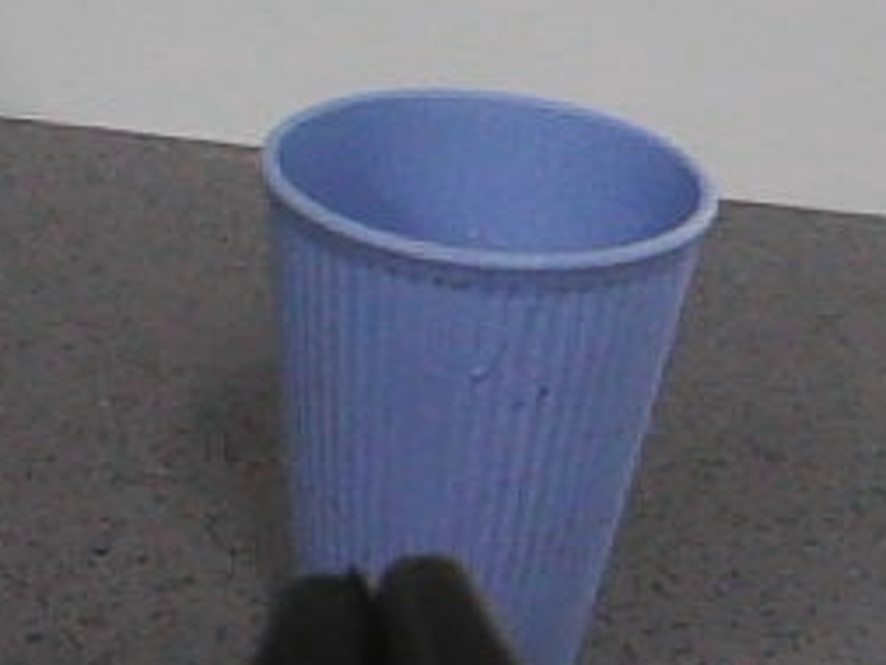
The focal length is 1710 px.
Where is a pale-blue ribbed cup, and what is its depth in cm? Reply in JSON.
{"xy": [432, 197], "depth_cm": 33.5}
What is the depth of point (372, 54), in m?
0.579
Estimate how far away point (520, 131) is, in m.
0.337
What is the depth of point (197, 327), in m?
0.470
